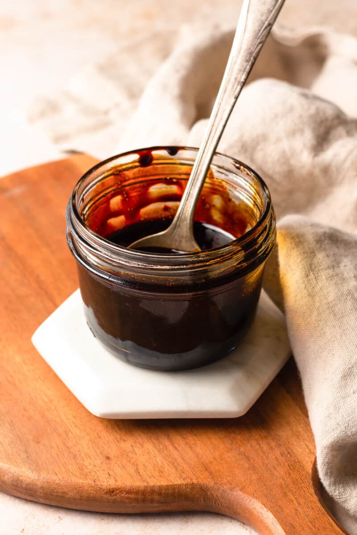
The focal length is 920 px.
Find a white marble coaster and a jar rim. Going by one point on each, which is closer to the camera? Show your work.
White marble coaster: pixel (163, 386), depth: about 37.3 cm
Jar rim: pixel (163, 257), depth: about 33.8 cm
Compare the depths: 33.8 < 37.3
Closer to the camera: jar rim
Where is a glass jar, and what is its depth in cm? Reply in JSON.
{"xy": [164, 281], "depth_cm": 34.5}
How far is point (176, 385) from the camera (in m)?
0.374
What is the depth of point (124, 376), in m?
0.376
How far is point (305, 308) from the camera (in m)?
0.387
